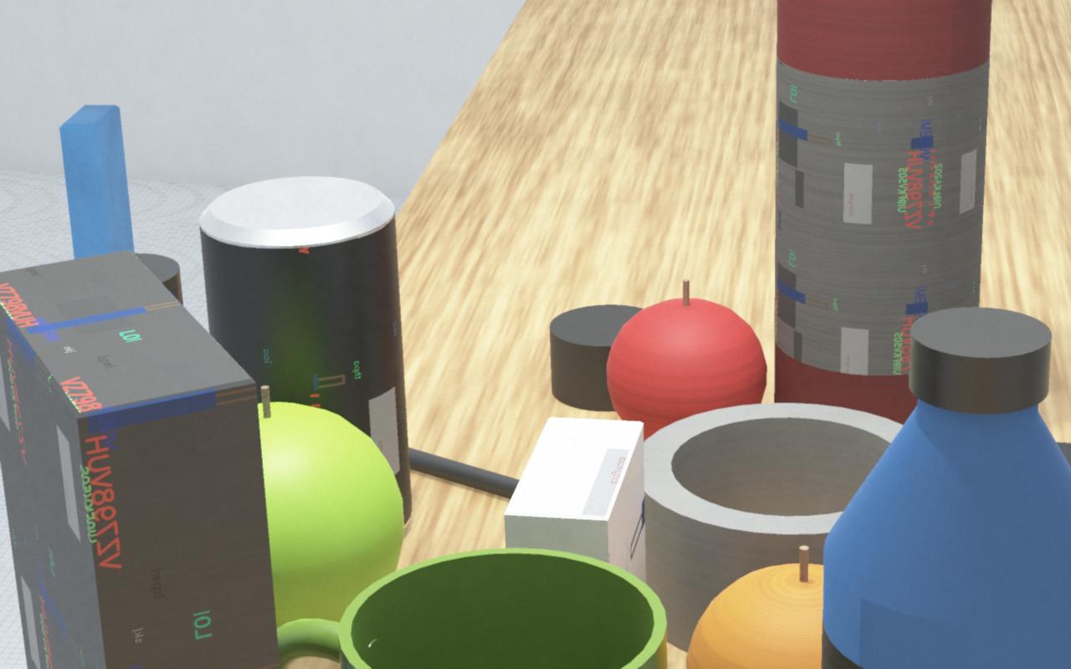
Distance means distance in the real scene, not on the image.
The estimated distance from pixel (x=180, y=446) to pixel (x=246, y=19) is 301.7 cm.
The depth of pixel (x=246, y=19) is 339.9 cm.
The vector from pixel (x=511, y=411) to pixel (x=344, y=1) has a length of 250.9 cm.
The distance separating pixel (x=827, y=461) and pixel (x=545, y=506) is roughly 17.0 cm.
